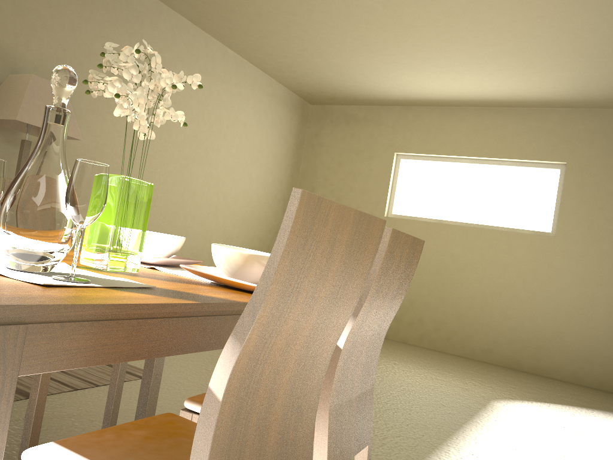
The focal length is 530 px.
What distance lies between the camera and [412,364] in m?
5.22

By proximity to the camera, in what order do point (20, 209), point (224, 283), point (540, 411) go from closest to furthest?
point (20, 209)
point (224, 283)
point (540, 411)

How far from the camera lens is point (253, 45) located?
568 centimetres

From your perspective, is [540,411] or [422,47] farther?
[422,47]

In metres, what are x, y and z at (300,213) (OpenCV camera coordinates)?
(-0.01, -0.02, 0.80)

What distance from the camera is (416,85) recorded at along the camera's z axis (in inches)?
238

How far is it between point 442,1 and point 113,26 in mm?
2738

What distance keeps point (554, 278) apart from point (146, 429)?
5611 millimetres

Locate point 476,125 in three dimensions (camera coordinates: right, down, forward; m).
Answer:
(2.07, -1.27, 6.44)

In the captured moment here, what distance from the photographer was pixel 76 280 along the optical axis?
3.31 feet

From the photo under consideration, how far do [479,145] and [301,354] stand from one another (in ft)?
19.4

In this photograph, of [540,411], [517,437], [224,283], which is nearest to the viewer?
[224,283]

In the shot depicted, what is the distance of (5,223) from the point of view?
1009mm

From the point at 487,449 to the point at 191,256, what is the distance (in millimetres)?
3728

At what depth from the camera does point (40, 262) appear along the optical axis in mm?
1043

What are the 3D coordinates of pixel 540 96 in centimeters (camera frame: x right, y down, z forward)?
(254, -145, 576)

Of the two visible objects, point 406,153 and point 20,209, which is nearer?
point 20,209

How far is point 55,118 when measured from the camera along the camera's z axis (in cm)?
107

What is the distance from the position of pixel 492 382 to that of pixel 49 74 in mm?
4648

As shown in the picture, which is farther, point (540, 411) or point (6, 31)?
point (540, 411)

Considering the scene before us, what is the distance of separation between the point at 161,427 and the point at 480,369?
4982mm

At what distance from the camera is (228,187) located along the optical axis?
619 centimetres

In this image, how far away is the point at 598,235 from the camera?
569cm
